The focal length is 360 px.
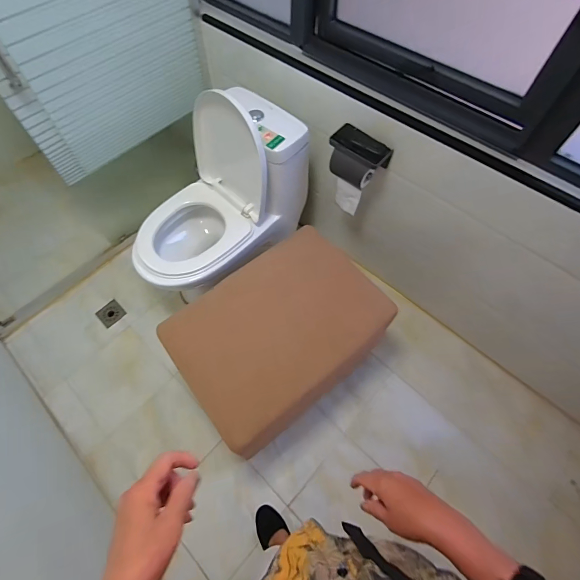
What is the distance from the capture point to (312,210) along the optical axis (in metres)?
1.49

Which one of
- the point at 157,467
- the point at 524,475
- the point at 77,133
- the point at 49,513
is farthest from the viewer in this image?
the point at 524,475

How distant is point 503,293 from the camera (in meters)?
1.22

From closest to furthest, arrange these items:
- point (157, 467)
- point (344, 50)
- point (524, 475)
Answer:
point (157, 467) < point (344, 50) < point (524, 475)

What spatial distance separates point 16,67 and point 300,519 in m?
1.57

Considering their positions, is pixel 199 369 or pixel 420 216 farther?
pixel 420 216

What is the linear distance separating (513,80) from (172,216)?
3.526 ft

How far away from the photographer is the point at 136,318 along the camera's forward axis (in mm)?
1507

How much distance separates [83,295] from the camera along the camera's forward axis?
155.6cm

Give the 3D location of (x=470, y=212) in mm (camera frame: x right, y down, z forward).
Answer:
(531, -237, 1071)

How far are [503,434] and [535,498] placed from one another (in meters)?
0.19

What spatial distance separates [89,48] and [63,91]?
6.26 inches

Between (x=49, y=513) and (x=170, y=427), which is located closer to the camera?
(x=49, y=513)

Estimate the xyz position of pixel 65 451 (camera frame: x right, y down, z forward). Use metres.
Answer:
(-0.793, 0.561, 1.257)

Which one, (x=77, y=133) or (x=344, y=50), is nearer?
(x=344, y=50)

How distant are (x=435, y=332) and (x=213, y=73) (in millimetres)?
1367

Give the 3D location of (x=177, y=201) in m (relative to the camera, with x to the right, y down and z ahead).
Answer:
(-0.415, -0.326, 1.252)

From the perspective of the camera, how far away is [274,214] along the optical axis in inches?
50.76

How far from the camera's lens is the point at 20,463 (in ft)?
3.44

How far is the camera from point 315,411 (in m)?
1.35

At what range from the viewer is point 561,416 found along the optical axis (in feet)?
4.35

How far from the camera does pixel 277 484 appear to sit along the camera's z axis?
125.4 centimetres

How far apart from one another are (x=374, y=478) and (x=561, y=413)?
1.15m
